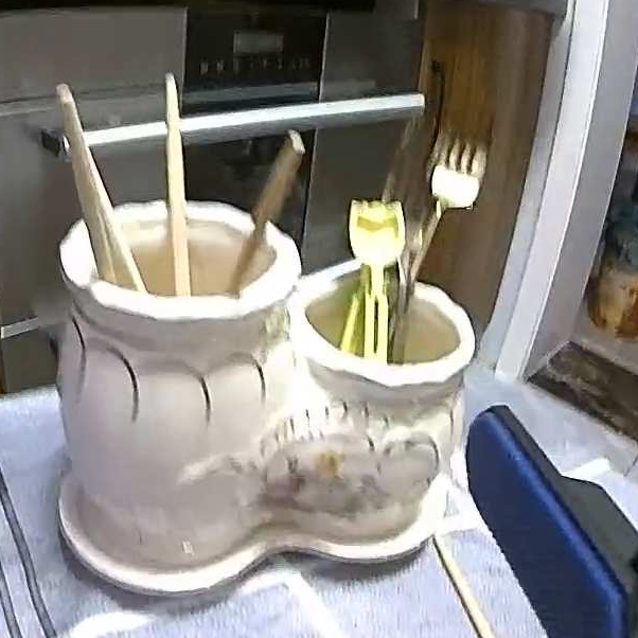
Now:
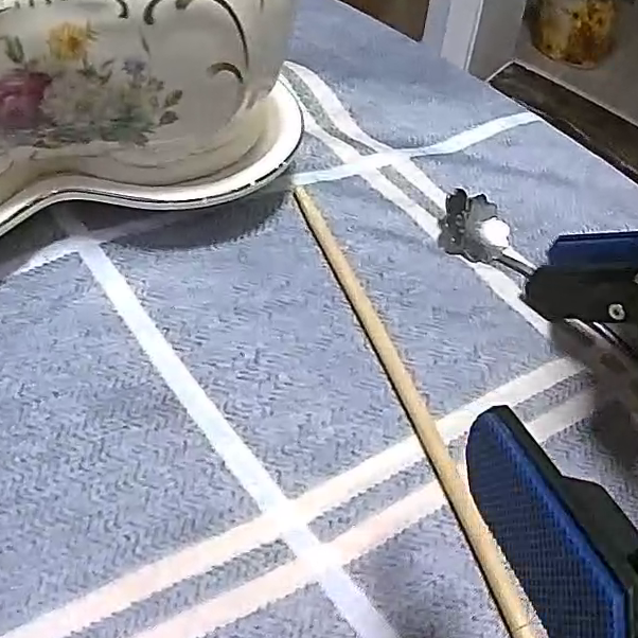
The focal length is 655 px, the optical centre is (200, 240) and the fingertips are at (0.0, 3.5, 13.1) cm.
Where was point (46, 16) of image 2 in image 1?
[318, 445]
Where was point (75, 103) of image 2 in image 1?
[317, 496]
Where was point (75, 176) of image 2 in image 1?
[290, 528]
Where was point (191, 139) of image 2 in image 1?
[384, 515]
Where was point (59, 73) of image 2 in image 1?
[314, 479]
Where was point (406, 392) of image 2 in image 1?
out of view
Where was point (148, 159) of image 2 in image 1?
[349, 524]
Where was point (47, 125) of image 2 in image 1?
[293, 506]
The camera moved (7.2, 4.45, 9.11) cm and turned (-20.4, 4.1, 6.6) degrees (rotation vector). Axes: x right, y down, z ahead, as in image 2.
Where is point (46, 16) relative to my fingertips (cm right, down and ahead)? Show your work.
Match in image 1: (318, 445)
Lens distortion: too large to triangulate
Depth ≈ 16.3 cm
Right of the camera ≈ -4.1 cm
Down from the camera ≈ -5.9 cm
Offset = (right, down, depth) − fingertips = (-4.1, -5.9, 16.3) − (0.0, 3.5, 13.1) = (-4.1, -9.4, 3.2) cm
Between the fingers? no
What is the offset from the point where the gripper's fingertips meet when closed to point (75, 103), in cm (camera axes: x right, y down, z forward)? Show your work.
Match in image 1: (317, 496)
Lens distortion: too large to triangulate
Depth ≈ 18.2 cm
Right of the camera ≈ -3.6 cm
Down from the camera ≈ -3.9 cm
Offset = (right, down, depth) − fingertips = (-3.6, -3.9, 18.2) − (0.0, 3.5, 13.1) = (-3.6, -7.4, 5.1) cm
Between the fingers? no
